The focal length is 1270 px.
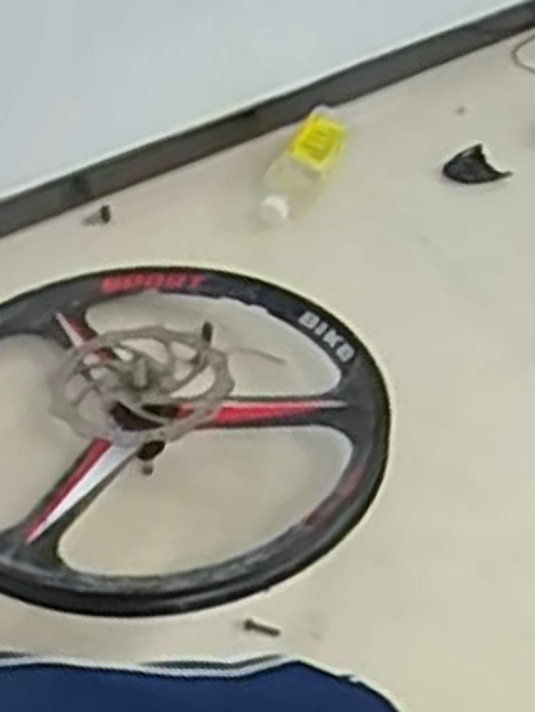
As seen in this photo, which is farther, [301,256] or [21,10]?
[301,256]

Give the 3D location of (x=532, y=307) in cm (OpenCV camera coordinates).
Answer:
(27.0, -5.1, 132.3)

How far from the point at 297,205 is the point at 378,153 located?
161 millimetres

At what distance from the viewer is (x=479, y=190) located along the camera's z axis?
1451 mm

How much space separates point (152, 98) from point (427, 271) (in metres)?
0.339

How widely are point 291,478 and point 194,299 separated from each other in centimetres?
20.3

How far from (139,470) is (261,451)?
0.115m

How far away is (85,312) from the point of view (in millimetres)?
1211

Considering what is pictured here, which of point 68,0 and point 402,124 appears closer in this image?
point 68,0

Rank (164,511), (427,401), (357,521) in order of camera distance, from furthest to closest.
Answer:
(427,401) > (164,511) > (357,521)

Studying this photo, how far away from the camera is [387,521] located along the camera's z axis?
3.917ft

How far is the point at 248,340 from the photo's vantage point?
123.2 cm

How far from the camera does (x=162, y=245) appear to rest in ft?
4.176

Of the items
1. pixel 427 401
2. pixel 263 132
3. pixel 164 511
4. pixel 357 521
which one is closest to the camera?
pixel 357 521

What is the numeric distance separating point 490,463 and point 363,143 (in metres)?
0.441

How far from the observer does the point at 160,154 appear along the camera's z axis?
139.7 cm

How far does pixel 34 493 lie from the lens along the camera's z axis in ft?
3.663

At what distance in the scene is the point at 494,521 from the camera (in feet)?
3.930

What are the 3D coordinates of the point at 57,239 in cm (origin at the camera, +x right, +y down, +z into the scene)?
(-21.3, -11.8, 127.0)

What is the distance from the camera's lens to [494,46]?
1.706m

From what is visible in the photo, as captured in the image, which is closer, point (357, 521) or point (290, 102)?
point (357, 521)

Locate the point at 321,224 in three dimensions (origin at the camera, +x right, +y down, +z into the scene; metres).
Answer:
(0.058, -0.141, 1.361)

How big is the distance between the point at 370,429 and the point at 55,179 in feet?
1.603
